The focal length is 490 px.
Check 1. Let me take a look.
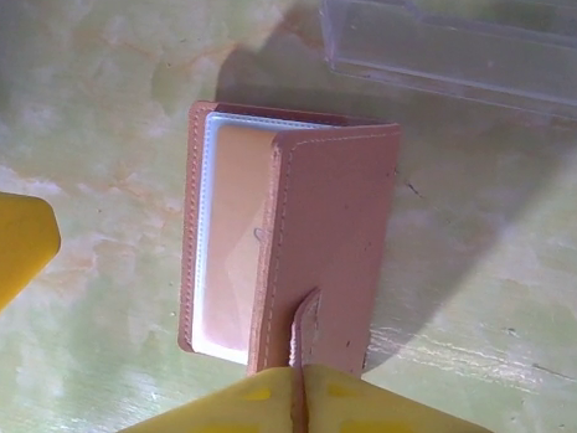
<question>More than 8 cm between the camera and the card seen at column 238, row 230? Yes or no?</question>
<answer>Yes.</answer>
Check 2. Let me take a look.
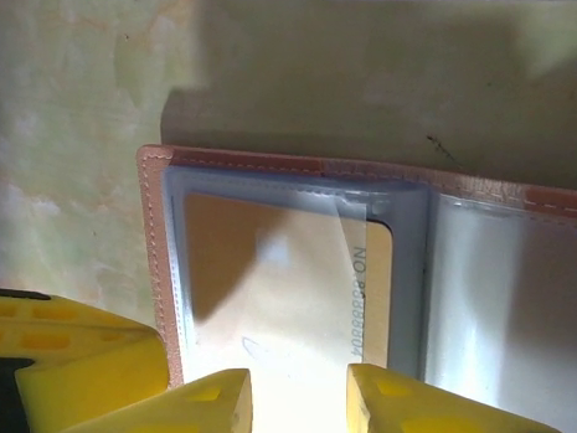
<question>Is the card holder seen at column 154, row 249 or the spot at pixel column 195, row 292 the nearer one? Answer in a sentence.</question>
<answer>The spot at pixel column 195, row 292 is nearer.</answer>
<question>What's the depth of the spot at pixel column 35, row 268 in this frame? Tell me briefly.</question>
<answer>Around 20 cm.</answer>
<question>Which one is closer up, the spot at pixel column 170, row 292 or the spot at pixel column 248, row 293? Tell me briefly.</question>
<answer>Closer: the spot at pixel column 248, row 293</answer>
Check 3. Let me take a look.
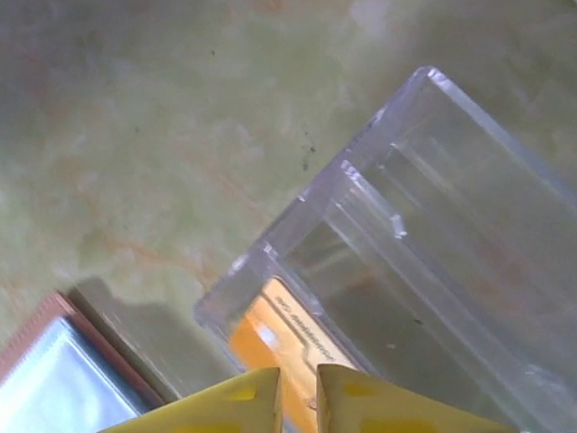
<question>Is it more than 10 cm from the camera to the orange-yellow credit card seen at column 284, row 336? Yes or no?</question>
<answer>Yes.</answer>
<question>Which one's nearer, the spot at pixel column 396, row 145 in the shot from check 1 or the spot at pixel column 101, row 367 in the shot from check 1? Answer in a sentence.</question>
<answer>I'd say the spot at pixel column 396, row 145 in the shot from check 1.</answer>
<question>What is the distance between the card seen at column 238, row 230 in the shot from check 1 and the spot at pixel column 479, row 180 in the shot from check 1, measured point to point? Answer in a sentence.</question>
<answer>It's about 9 cm.</answer>
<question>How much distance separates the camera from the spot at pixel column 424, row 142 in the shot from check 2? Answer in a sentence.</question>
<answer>It's 10 cm away.</answer>
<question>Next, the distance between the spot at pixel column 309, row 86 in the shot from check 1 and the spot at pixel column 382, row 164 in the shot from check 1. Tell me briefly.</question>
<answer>4 cm or so.</answer>
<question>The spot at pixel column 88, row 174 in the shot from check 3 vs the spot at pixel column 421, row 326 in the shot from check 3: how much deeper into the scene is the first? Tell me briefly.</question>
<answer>Looks like 4 cm.</answer>
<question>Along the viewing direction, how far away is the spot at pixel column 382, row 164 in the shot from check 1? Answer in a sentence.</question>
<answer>Its depth is about 15 cm.</answer>
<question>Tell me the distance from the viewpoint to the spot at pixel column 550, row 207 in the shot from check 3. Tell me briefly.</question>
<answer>Depth: 17 cm.</answer>
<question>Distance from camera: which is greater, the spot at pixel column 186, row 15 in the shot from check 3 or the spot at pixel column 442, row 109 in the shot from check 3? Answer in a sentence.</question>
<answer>The spot at pixel column 186, row 15 in the shot from check 3 lies farther out.</answer>
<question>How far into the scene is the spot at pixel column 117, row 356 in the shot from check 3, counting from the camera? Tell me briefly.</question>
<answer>20 cm or so.</answer>
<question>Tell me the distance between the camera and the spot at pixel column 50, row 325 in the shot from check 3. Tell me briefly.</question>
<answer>21 cm, roughly.</answer>
